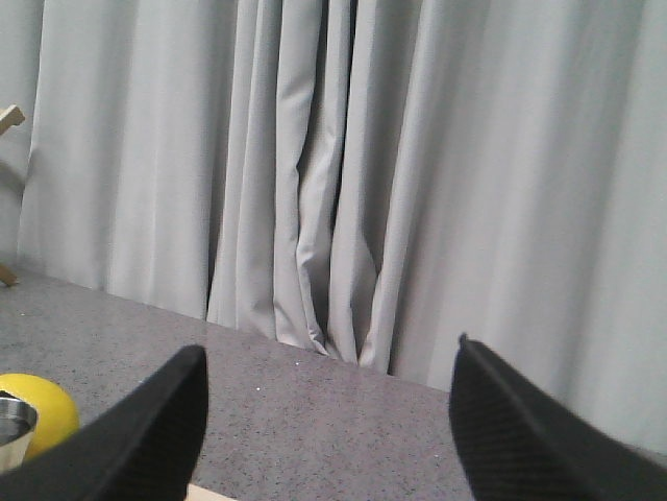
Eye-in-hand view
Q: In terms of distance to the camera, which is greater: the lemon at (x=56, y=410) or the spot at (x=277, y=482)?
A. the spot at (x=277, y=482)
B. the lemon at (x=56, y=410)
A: A. the spot at (x=277, y=482)
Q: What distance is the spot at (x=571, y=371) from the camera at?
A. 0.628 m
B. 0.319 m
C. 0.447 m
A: A. 0.628 m
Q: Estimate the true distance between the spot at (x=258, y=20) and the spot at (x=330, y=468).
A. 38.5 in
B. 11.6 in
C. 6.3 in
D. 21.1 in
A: D. 21.1 in
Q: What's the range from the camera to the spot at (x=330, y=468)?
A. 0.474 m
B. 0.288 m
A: A. 0.474 m
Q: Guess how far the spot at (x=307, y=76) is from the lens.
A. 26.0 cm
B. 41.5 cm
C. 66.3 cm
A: C. 66.3 cm
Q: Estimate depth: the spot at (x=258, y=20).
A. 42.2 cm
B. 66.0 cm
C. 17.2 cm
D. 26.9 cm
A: B. 66.0 cm
